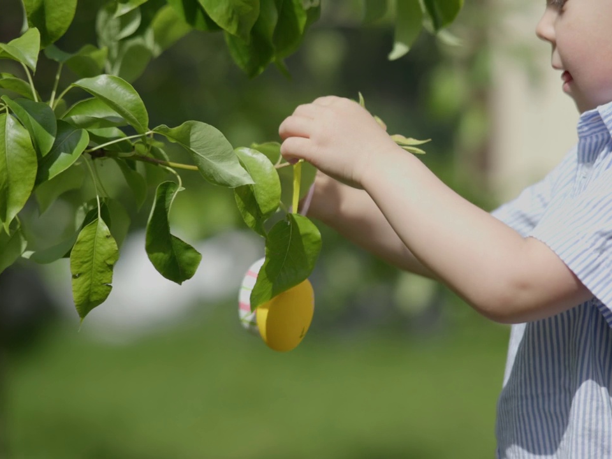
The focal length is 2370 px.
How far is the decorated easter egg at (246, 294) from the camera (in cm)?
165.3
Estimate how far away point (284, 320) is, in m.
1.631
